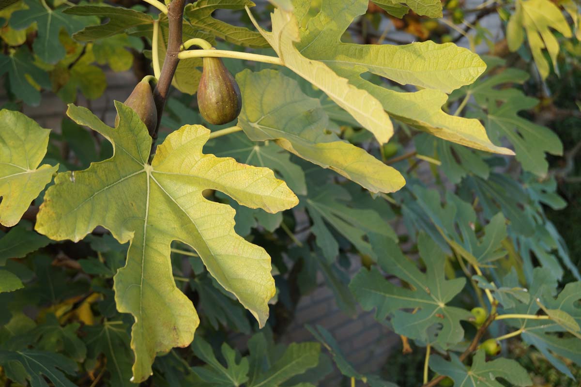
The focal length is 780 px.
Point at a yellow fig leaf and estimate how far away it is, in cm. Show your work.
Position in the image: (163, 223)
Edges: (70, 106), (261, 325)
Size in the image = √((261 - 70)² + (325 - 106)²) = 291 px
Physical size ≈ 20.7 cm
Depth = focal length · physical size / size in the image = 780 · 20.7 / 291 = 55.5 cm
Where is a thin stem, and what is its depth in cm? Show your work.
Position in the image: (229, 54)
Edges: (178, 53), (282, 60)
Size in the image = √((282 - 178)² + (60 - 53)²) = 104 px
Physical size ≈ 7.6 cm
Depth = focal length · physical size / size in the image = 780 · 7.6 / 104 = 57.0 cm
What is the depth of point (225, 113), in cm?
60.3
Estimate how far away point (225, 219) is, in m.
0.561
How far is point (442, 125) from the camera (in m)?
0.522
